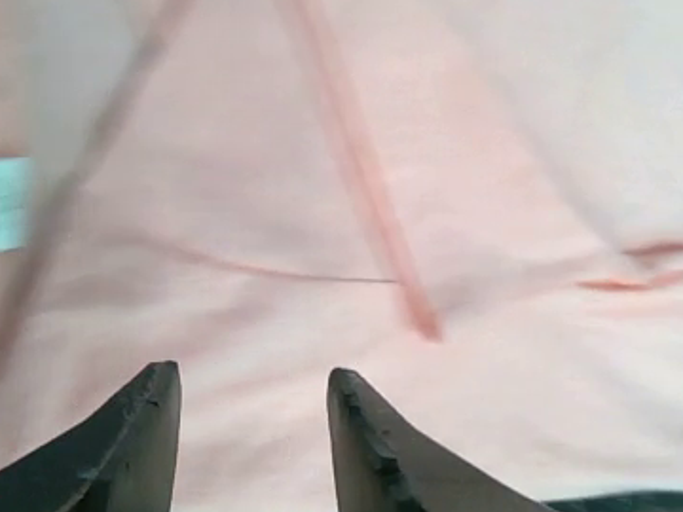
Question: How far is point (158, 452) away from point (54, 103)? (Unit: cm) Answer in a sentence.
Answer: Measured point to point, point (158, 452) and point (54, 103) are 12.2 cm apart.

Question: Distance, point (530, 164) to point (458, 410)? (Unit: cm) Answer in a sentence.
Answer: Measured in 3D, the distance from point (530, 164) to point (458, 410) is 9.6 cm.

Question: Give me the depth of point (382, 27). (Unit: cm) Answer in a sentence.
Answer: From the look of it, point (382, 27) is 24.6 cm from the camera.

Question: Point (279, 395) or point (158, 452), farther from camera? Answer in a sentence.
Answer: Of point (279, 395) and point (158, 452), the one farther from the camera is point (279, 395).

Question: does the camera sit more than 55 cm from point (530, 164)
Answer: No

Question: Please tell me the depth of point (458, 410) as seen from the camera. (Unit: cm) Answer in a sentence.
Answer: The distance between the lens and point (458, 410) is 28.5 cm.

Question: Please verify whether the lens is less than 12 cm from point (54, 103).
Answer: No

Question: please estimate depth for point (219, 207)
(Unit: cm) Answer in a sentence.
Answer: From the viewpoint of this photo, point (219, 207) is 22.7 cm away.

